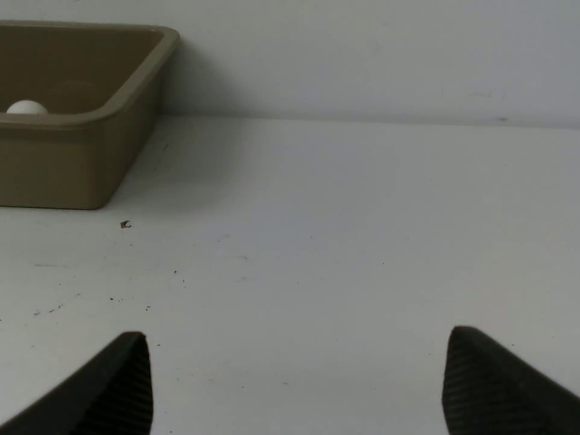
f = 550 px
At what distance from the camera does pixel (380, 214) appear in m? Reply in plain English.
0.444 meters from the camera.
Depth to pixel (528, 362), please. (in m) Reply in plain English.
Roughly 0.320 meters.
Answer this for the image: pixel (218, 32) closer to the camera than pixel (13, 242)? Answer yes or no.
No
Guess how far pixel (22, 96) is from the lens. (in m) Reply in plain English.
0.569 meters, roughly.
From this vantage point, how far off is pixel (386, 122) in m? Reply in plain English.
Pixel (386, 122) sits about 0.593 meters away.
